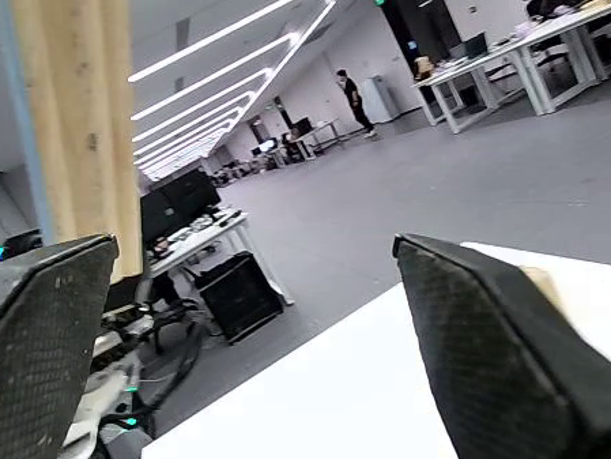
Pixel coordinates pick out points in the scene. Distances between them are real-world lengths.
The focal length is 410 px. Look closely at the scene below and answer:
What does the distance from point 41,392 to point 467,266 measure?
0.249ft

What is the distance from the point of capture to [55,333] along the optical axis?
0.229 ft

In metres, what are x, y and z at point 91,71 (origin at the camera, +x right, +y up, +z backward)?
(-0.089, 0.066, -0.164)

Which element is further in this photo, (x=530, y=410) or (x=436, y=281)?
(x=436, y=281)

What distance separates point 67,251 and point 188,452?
2.168 ft

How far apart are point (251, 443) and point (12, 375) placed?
59.0 centimetres

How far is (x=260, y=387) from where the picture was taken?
0.70m

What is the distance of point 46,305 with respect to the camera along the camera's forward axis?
2.64 inches

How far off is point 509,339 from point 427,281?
0.084ft

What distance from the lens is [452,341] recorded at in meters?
0.08

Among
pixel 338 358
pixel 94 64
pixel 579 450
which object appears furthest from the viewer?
pixel 338 358

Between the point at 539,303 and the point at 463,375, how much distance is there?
0.02 m

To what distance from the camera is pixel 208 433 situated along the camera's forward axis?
0.65 metres

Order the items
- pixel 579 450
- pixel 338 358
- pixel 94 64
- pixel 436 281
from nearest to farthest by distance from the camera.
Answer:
pixel 579 450, pixel 436 281, pixel 94 64, pixel 338 358

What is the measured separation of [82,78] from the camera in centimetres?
16.2

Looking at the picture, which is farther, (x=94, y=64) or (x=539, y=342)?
(x=94, y=64)

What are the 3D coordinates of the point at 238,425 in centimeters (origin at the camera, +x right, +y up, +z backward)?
(-10.3, -29.9, -63.0)

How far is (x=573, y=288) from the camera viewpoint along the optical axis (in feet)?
1.83

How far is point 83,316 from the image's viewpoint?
0.267 feet

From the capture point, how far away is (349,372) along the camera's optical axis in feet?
2.02

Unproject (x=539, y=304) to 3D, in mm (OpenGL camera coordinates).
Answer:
(35, -11, -68)

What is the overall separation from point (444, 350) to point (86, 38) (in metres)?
0.17

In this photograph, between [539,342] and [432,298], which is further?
[432,298]
